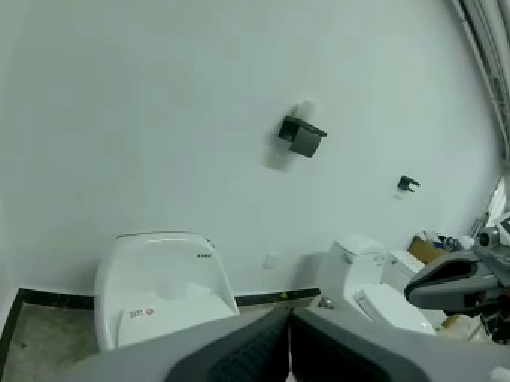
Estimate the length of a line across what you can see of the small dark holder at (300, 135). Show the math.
True size ≈ 18.3 cm
Edge pixels: (280, 126), (317, 147)
Size in pixels = sqrt((317 - 280)^2 + (147 - 126)^2) = 43 px
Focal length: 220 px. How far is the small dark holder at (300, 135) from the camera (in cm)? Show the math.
Distance = focal length * true size / size in pixels = 220 * 18.3 / 43 = 93.6 cm
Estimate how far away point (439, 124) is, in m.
1.655
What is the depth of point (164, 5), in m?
0.562
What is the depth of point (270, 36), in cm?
78.7
